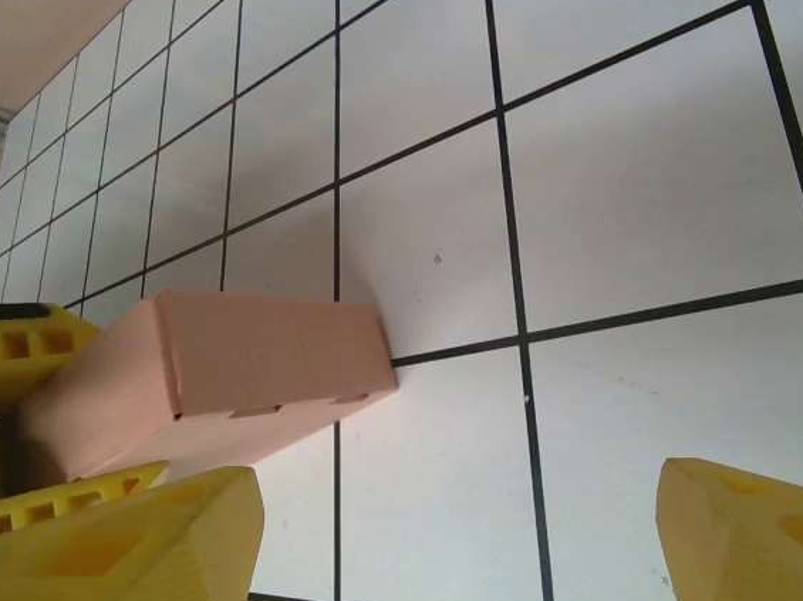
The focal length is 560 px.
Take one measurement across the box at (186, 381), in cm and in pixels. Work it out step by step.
Actual size ≈ 13.6 cm
Opposite edges: (29, 395), (389, 365)
Size in pixels = sqrt((389 - 29)^2 + (395 - 365)^2) = 361 px
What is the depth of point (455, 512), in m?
0.21
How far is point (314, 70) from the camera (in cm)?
33.1
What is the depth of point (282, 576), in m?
0.26
